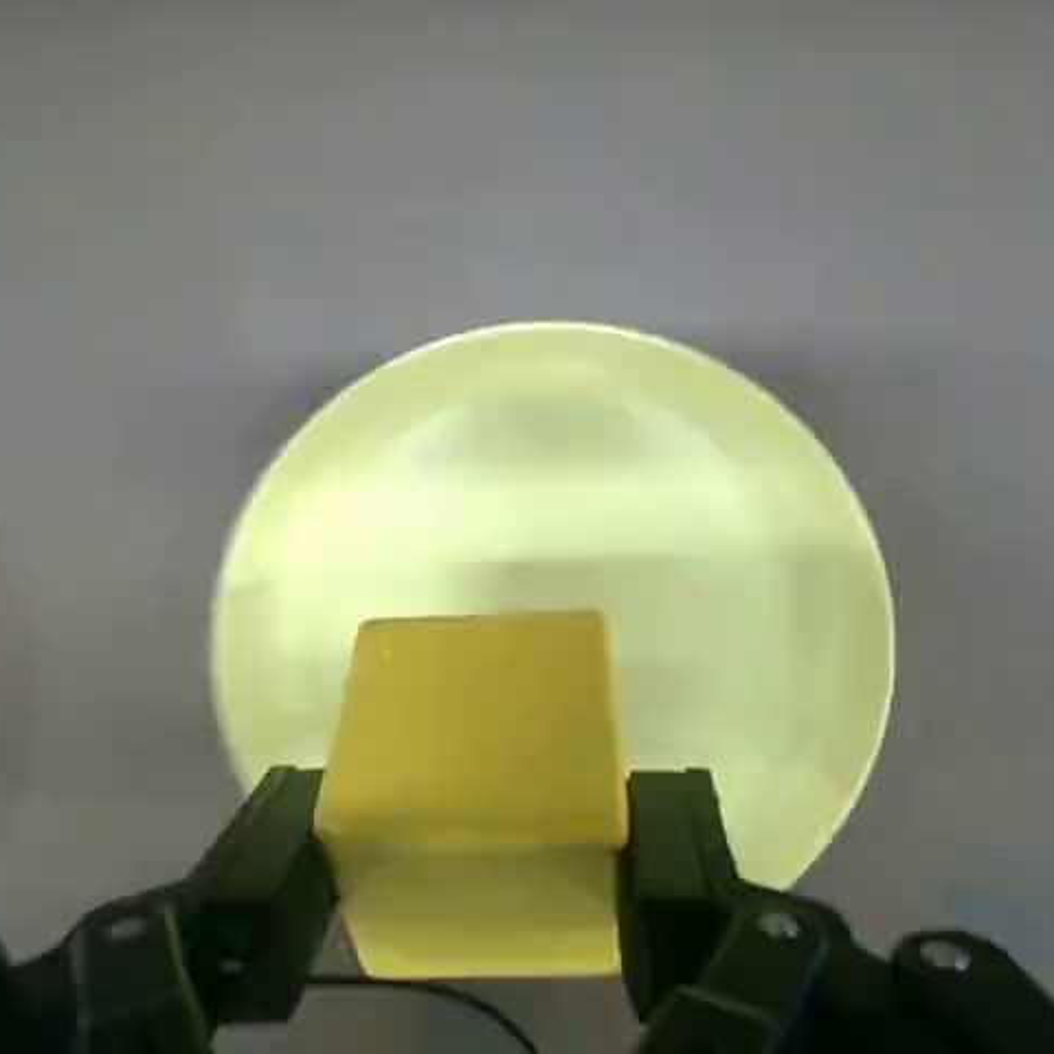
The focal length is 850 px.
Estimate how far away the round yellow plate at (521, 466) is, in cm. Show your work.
Actual size ≈ 18.2 cm
Edge pixels: (241, 520), (892, 644)
Size in pixels = √((892 − 241)² + (644 − 520)²) = 663 px
Depth = focal length × actual size ÷ size in pixels = 850 × 18.2 ÷ 663 = 23.3 cm
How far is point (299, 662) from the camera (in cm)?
24.1
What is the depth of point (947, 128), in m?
0.23
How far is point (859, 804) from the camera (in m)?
0.26
